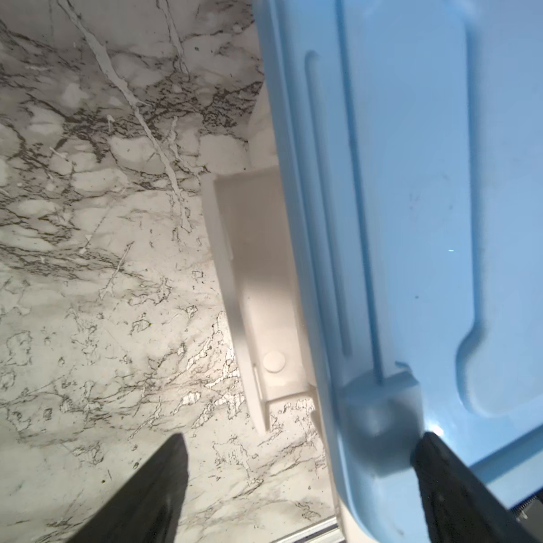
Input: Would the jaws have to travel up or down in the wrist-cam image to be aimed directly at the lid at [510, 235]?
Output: up
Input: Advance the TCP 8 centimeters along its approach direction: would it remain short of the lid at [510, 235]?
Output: no
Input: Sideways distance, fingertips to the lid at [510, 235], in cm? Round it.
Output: 7 centimeters right
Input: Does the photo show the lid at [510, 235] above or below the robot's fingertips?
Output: above
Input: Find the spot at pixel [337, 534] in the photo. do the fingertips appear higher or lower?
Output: higher
